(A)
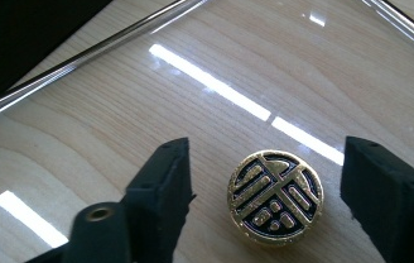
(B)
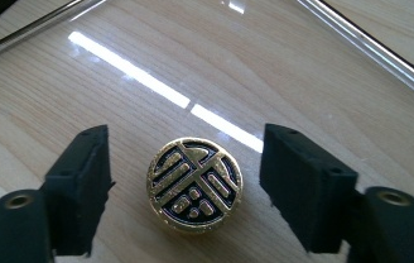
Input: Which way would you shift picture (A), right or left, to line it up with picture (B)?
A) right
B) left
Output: B
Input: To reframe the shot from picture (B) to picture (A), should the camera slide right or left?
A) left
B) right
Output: A
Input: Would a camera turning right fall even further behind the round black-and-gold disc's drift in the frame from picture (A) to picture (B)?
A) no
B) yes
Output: B
